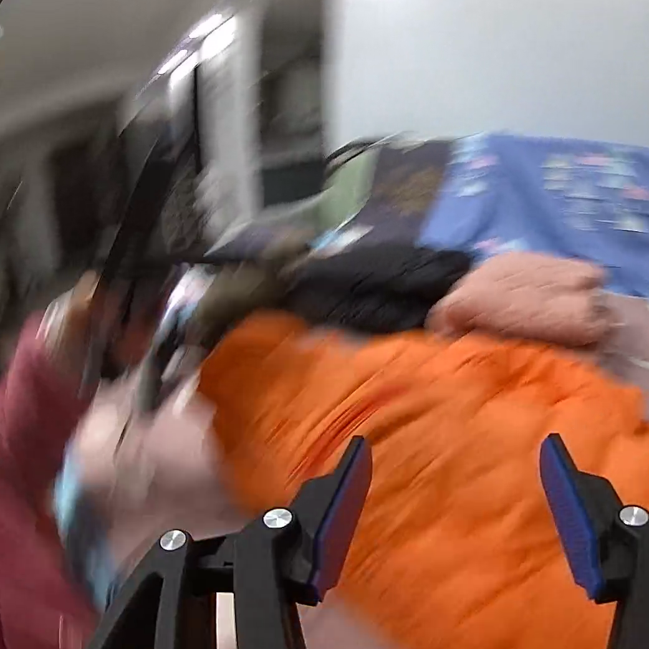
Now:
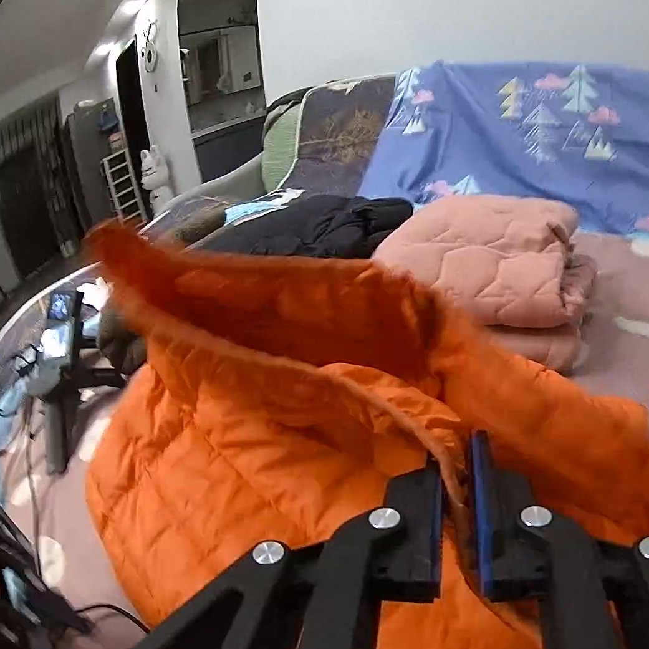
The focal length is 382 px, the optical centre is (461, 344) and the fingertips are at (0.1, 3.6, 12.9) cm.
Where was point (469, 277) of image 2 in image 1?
[525, 307]
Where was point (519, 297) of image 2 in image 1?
[559, 323]
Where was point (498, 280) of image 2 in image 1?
[546, 311]
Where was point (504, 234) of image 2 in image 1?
[550, 282]
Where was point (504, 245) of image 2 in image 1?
[549, 289]
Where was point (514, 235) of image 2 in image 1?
[557, 283]
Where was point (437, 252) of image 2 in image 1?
[500, 291]
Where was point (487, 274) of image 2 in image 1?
[538, 307]
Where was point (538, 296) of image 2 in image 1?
[573, 324]
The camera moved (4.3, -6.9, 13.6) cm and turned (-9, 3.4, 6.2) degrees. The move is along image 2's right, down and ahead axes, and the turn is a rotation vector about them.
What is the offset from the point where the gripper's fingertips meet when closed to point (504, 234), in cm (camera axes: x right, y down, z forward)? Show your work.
Match in image 1: (550, 282)
Lens distortion: too large to triangulate
Depth by eye ~ 33.8 cm
Right of the camera ~ 4.0 cm
Down from the camera ~ -10.1 cm
Offset = (right, down, depth) - fingertips = (4.0, -10.1, 33.8) - (0.1, 3.6, 12.9) = (3.9, -13.7, 20.9) cm
Between the fingers? no
